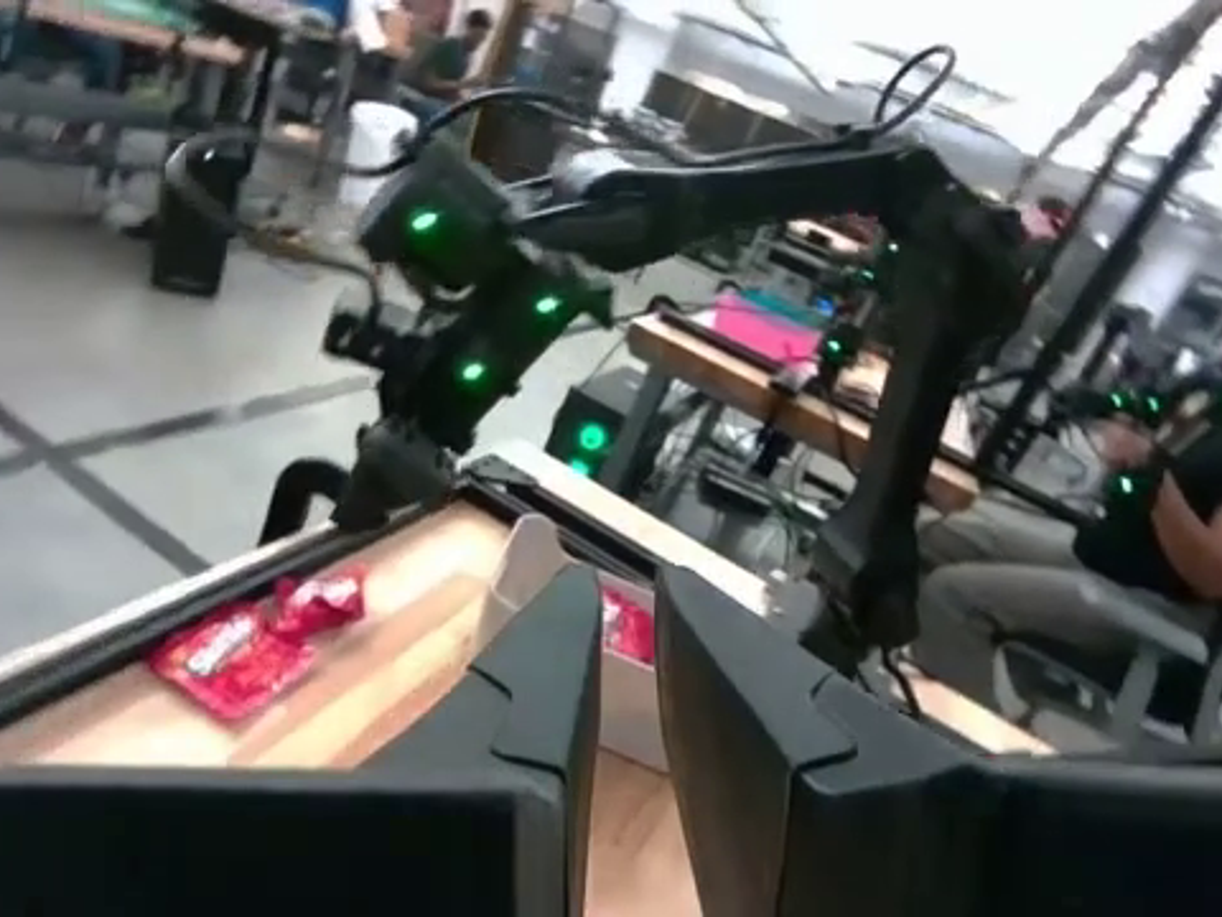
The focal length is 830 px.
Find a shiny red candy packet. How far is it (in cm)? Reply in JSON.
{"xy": [316, 602], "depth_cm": 57.3}
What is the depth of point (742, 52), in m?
4.827
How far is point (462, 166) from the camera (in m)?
0.438
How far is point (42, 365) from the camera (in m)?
2.379
